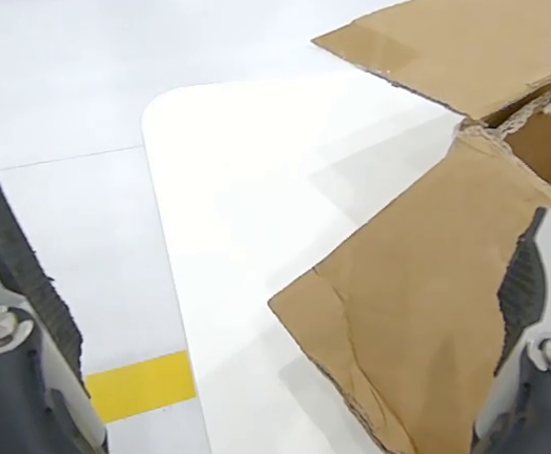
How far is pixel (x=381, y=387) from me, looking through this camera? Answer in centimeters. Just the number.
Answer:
19.7
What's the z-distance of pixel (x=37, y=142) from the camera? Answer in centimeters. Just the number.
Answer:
129.9
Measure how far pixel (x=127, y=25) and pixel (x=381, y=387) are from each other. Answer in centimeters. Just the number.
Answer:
172.2
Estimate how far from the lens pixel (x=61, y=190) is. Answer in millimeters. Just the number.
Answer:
1215
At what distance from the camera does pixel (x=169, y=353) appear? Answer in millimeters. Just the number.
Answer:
994
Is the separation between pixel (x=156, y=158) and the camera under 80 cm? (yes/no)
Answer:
Yes.
